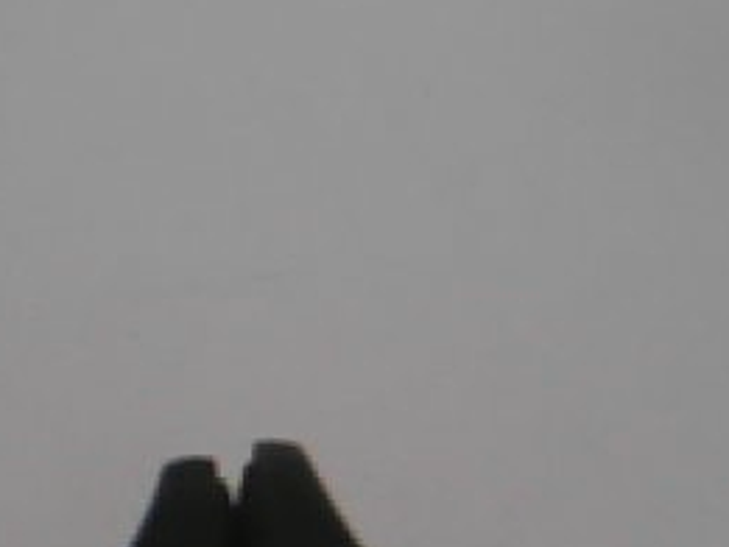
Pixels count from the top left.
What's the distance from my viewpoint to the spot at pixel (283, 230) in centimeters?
32.0 cm

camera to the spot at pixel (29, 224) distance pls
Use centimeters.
32.7 cm

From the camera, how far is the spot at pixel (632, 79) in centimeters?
31.9 cm

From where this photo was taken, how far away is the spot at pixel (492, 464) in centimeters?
30.3 cm

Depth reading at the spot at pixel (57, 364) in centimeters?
31.8 cm

